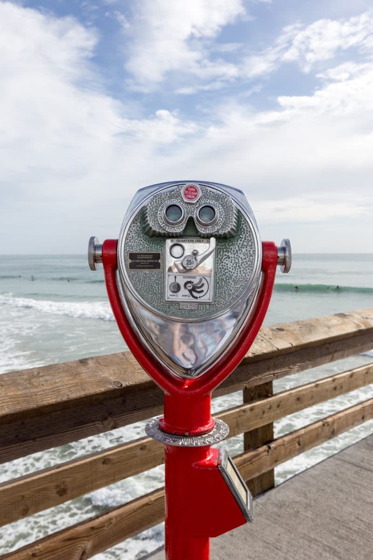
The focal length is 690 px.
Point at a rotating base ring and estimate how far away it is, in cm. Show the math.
Position in the image: (187, 440)
Edge pixels: (147, 434), (226, 436)
Size in pixels = √((226 − 147)² + (436 − 434)²) = 79 px
True size ≈ 16.8 cm
Depth = focal length × true size ÷ size in pixels = 690 × 16.8 ÷ 79 = 146.7 cm
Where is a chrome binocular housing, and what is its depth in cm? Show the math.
Position in the image: (189, 270)
Edge pixels: (185, 378), (192, 181)
Size in pixels = √((192 − 185)² + (378 − 181)²) = 197 px
True size ≈ 39.3 cm
Depth = focal length × true size ÷ size in pixels = 690 × 39.3 ÷ 197 = 137.6 cm
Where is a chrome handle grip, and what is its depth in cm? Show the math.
Position in the image: (285, 255)
Edge pixels: (285, 239), (285, 272)
Size in pixels = 272 − 239 = 33 px
True size ≈ 6.8 cm
Depth = focal length × true size ÷ size in pixels = 690 × 6.8 ÷ 33 = 142.2 cm
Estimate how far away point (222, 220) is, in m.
1.37
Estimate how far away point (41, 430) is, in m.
1.71
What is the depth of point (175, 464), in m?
1.47
